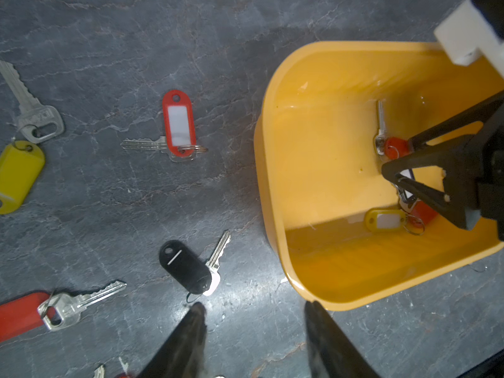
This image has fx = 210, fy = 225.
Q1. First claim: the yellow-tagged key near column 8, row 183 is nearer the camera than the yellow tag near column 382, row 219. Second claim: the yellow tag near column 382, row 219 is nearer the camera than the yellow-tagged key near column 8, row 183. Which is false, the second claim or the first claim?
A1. The second claim

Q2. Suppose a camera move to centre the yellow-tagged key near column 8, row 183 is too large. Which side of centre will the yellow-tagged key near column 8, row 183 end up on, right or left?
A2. Right

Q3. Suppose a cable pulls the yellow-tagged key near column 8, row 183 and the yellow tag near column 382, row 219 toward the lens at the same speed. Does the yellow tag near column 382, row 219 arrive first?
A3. No

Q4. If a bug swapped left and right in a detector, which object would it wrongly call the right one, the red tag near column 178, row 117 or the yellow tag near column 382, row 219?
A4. The red tag

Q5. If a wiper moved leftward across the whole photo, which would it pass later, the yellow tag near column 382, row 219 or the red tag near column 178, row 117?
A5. The red tag

